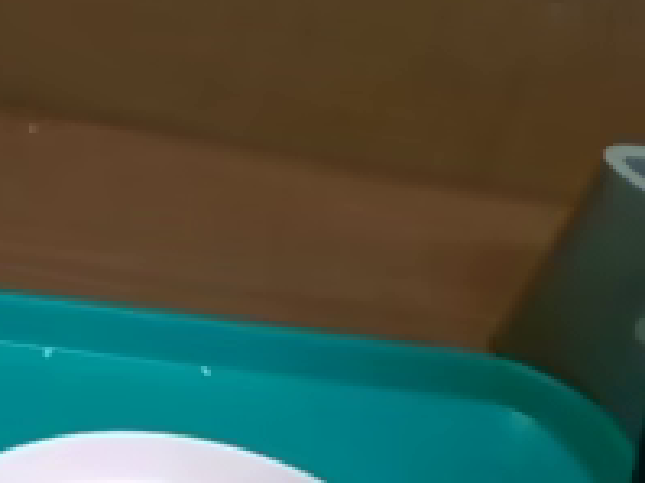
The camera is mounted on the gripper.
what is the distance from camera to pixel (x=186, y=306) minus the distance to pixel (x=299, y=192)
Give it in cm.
-14.3 centimeters
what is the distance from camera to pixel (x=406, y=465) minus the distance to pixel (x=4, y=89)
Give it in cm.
-18.1 centimeters
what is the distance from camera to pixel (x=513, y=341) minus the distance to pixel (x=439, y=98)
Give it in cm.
-14.1 centimeters
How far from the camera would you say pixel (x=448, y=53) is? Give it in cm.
64.6 centimeters
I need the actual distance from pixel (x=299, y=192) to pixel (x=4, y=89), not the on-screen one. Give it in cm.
17.7 centimeters
